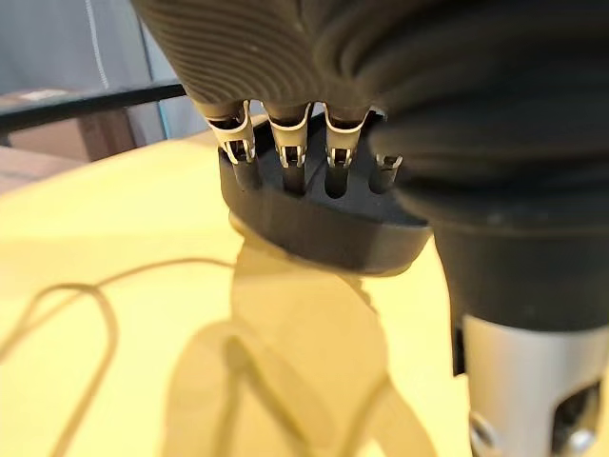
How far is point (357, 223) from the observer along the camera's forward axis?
0.137m

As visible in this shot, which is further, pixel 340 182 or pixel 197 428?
pixel 340 182

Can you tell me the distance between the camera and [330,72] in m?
0.071

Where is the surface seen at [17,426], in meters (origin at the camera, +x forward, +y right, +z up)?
(0.088, -0.093, -0.059)

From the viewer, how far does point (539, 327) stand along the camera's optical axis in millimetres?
60

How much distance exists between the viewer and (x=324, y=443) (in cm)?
9.3

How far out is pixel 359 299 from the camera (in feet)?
0.473

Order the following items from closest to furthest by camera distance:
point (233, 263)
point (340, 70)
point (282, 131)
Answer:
point (340, 70)
point (282, 131)
point (233, 263)

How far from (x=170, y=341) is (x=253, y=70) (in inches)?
4.10

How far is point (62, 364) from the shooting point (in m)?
0.105

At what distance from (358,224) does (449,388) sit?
7.6 centimetres

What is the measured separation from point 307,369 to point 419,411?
0.042 metres

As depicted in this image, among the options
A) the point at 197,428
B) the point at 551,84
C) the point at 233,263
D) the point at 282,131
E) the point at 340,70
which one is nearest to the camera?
the point at 551,84

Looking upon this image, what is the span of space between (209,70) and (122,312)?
0.106 meters

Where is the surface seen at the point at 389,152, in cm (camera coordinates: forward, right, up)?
(6.8, 1.8, 2.0)

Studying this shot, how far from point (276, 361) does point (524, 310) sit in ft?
0.284

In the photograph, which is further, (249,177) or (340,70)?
(249,177)

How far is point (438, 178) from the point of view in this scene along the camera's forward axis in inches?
2.46

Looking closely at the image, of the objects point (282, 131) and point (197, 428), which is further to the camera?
point (282, 131)

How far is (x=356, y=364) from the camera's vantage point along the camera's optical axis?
0.116 meters

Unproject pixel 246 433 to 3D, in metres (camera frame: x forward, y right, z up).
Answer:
(0.094, -0.022, -0.064)

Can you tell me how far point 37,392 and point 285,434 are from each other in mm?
86

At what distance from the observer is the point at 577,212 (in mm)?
51
